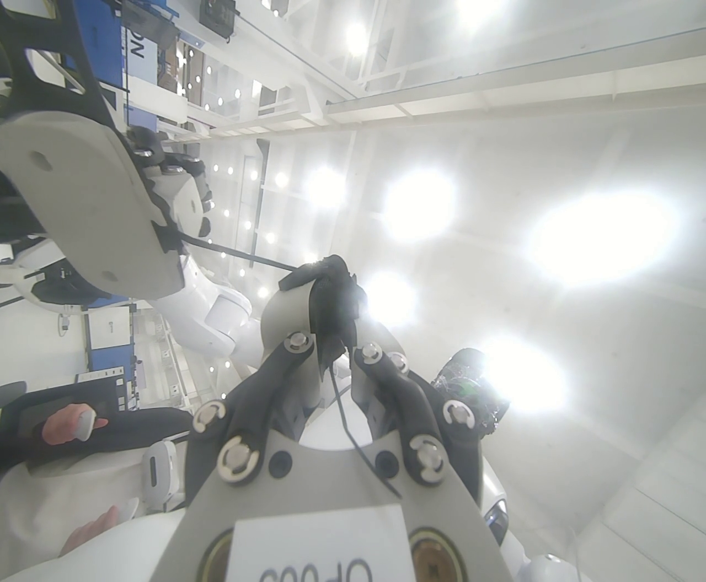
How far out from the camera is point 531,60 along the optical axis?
10.660 feet

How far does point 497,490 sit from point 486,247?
4.433 m

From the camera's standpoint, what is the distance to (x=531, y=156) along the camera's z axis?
11.909 ft

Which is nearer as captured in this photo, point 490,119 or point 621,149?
point 621,149

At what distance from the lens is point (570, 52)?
2994mm

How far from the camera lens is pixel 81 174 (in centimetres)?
7.1

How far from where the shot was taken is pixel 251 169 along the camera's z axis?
6.662m

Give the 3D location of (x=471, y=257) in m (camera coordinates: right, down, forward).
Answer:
(2.255, -0.538, 4.207)

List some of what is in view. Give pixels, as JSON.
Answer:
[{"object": "thin black plastic zip tie", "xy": [237, 254]}]

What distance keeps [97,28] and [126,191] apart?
21.250 ft

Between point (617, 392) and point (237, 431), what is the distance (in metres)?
5.464

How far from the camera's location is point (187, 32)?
4280 millimetres

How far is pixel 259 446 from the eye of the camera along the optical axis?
6.3 centimetres

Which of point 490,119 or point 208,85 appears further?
point 208,85

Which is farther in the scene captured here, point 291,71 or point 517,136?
point 291,71

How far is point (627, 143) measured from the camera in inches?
122.12

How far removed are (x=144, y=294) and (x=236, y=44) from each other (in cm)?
658.0

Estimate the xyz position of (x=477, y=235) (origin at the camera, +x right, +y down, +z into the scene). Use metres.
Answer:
(2.309, -0.896, 4.120)
